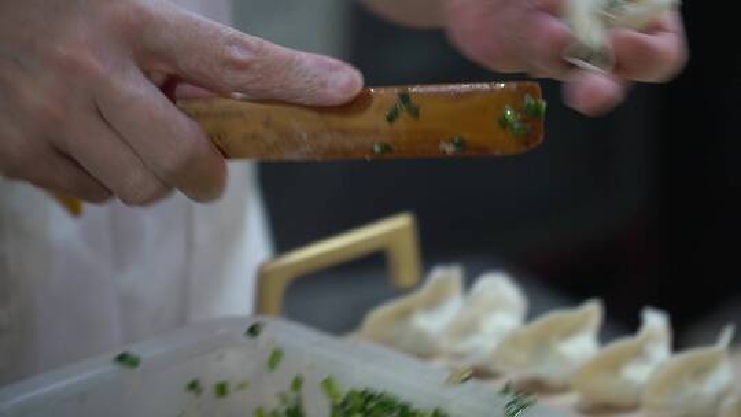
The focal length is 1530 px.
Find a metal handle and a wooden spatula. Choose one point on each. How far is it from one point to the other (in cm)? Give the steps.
Metal handle: at (342, 253), depth ≈ 90.6 cm
Wooden spatula: at (379, 124), depth ≈ 61.0 cm
Offset in the image plane ≈ 6.3 cm
Depth offset = 90.6 − 61.0 = 29.6 cm
Distance = √(offset in the image plane² + depth offset²) = √(6.3² + 29.6²) = 30.3 cm
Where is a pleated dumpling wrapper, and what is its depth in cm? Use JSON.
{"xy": [550, 347], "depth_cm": 83.1}
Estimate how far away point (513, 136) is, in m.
0.588
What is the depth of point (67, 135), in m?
0.650
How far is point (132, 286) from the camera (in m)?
0.885
